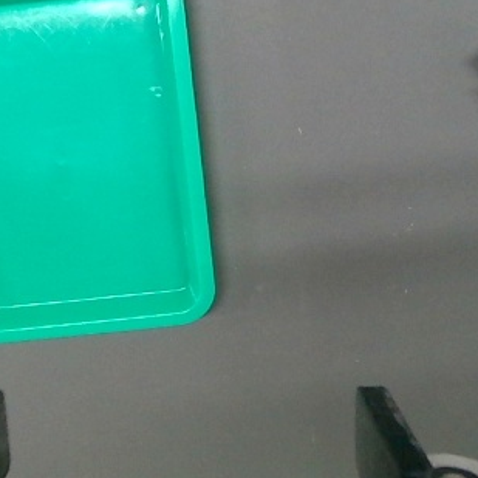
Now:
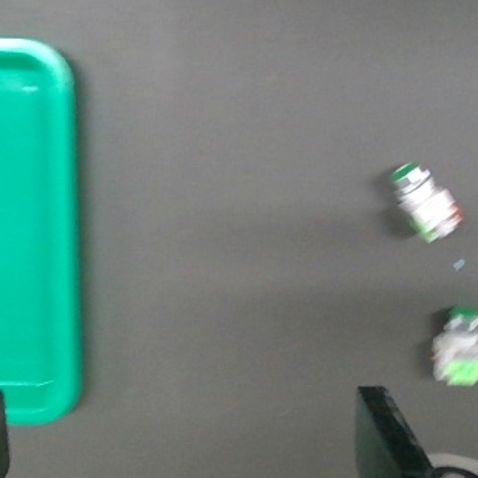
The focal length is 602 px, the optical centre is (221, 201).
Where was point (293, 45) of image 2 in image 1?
out of view
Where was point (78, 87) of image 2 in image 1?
[185, 0]
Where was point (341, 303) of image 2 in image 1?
[451, 181]
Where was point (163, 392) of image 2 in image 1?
[291, 284]
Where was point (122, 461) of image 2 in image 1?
[259, 353]
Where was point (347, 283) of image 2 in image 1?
[456, 161]
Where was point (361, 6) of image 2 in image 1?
out of view
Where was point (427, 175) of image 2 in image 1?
out of view
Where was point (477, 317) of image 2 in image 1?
out of view
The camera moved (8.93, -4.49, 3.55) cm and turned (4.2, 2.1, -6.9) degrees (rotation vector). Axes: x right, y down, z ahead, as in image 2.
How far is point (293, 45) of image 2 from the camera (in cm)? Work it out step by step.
Match in image 1: out of view, so can't triangulate
Estimated depth: about 50.4 cm
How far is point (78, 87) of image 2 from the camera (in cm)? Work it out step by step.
Match in image 1: (185, 0)
Lens distortion: small
Corrected for the turn = (185, 0) rotated by (-4.2, -2.1, 6.9) degrees = (185, 43)
Disparity in x = 185 - 78 = 107 px
Pixels from centre = 185 - 221 = -36 px
Depth = (focal length * move right - pixels from centre * move ahead) / disparity = (602 * 8.93 - (-36) * 3.55) / 107 = (5375.86 - (-127.8)) / 107 = 5503.66 / 107 = 51.4 cm
